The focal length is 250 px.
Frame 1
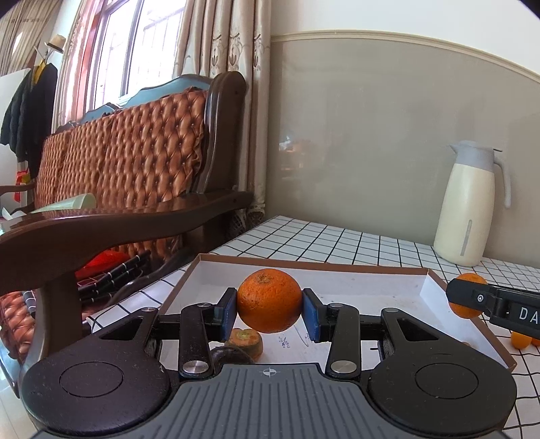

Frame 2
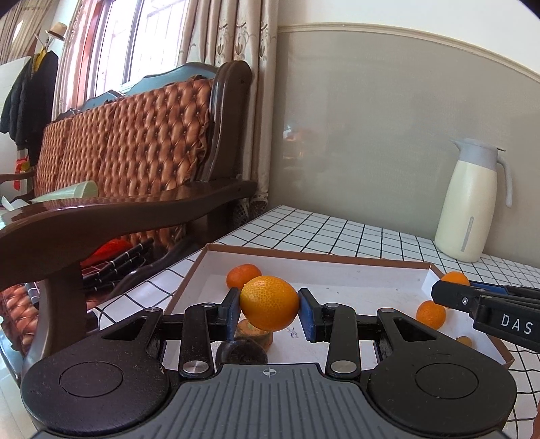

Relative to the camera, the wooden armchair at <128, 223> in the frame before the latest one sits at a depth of thirty-three centimetres.
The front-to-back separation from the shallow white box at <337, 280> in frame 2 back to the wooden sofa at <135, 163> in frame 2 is thirty-two centimetres.
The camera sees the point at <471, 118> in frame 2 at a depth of forty-four centimetres.
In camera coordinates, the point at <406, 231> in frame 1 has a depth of fifty-nine centimetres.
